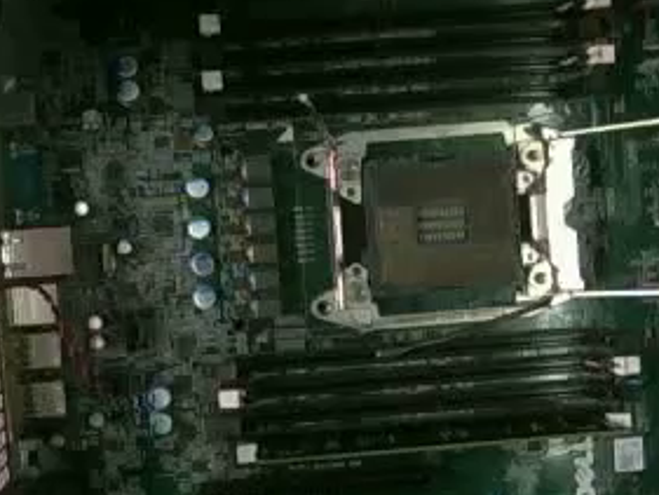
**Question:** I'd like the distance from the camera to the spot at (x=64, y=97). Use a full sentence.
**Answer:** By my estimate, the spot at (x=64, y=97) is 34.0cm from the camera.

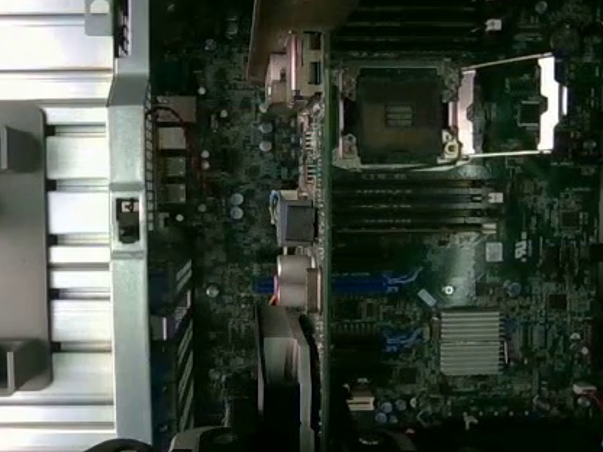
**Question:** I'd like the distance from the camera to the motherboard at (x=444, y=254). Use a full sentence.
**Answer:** By my estimate, the motherboard at (x=444, y=254) is 40.8cm from the camera.

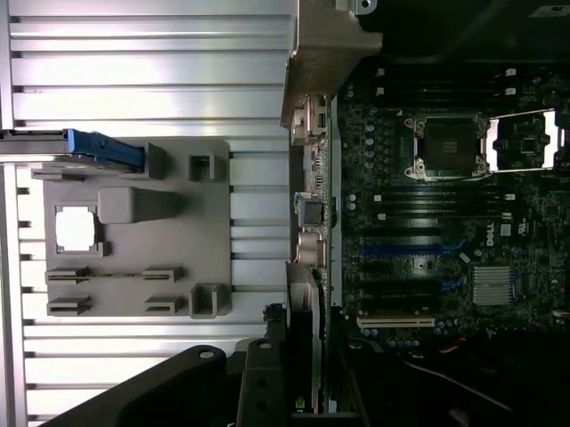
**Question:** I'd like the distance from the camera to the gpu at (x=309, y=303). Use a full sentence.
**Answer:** By my estimate, the gpu at (x=309, y=303) is 13.1cm from the camera.

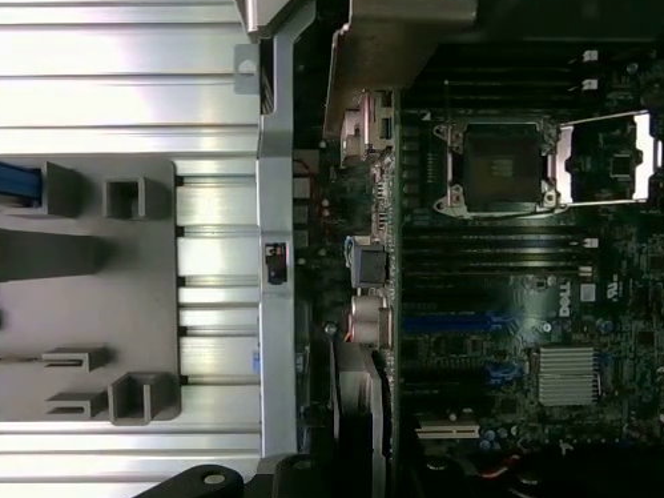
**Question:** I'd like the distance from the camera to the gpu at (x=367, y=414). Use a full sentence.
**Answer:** By my estimate, the gpu at (x=367, y=414) is 12.7cm from the camera.

